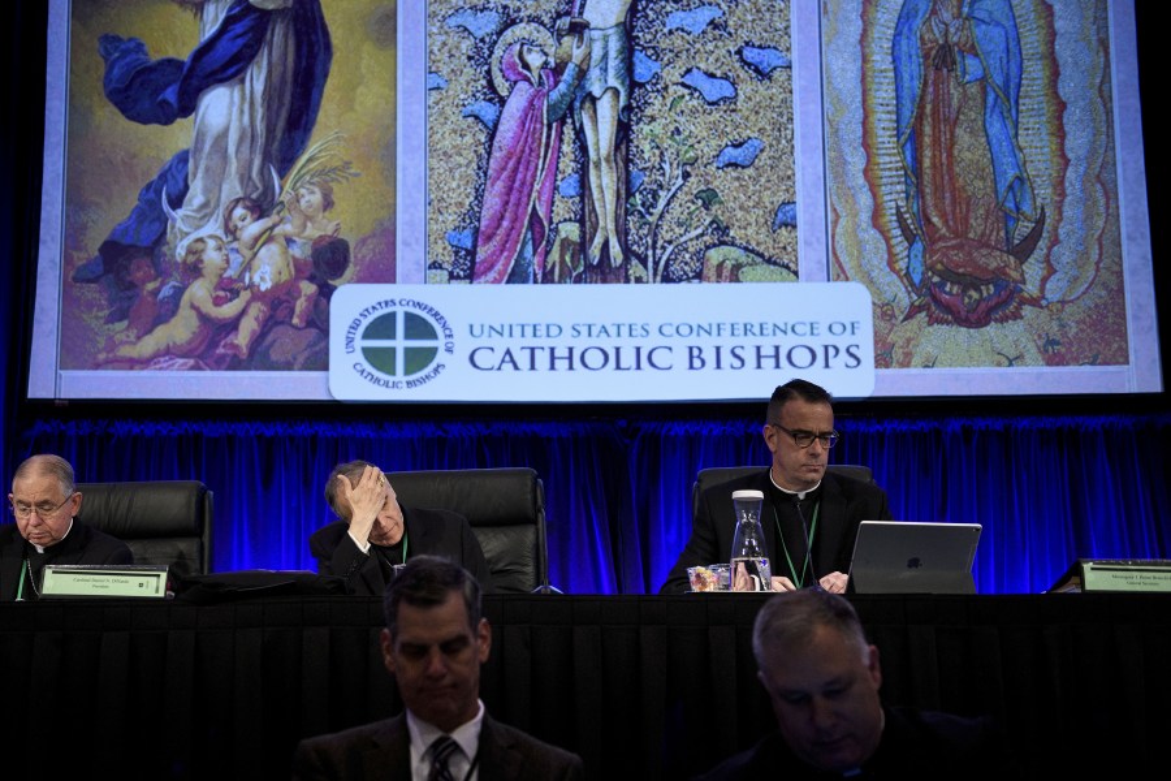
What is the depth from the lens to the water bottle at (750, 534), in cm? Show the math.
Edge pixels: (750, 489), (750, 591)
Real span parallel to the image plane ≈ 23.1 cm
Span in pixels = 591 − 489 = 102 px
Focal length ≈ 1250 px
Distance = focal length × real span ÷ span in pixels = 1250 × 23.1 ÷ 102 = 283.1 cm
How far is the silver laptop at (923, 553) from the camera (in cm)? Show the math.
Edge pixels: (851, 557), (975, 557)
Real span parallel to the image plane ≈ 26.2 cm
Span in pixels = 975 − 851 = 124 px
Distance = focal length × real span ÷ span in pixels = 1250 × 26.2 ÷ 124 = 264.1 cm
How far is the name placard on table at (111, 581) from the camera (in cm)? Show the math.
Edge pixels: (40, 581), (167, 581)
Real span parallel to the image plane ≈ 26.7 cm
Span in pixels = 167 − 40 = 127 px
Distance = focal length × real span ÷ span in pixels = 1250 × 26.7 ÷ 127 = 262.8 cm
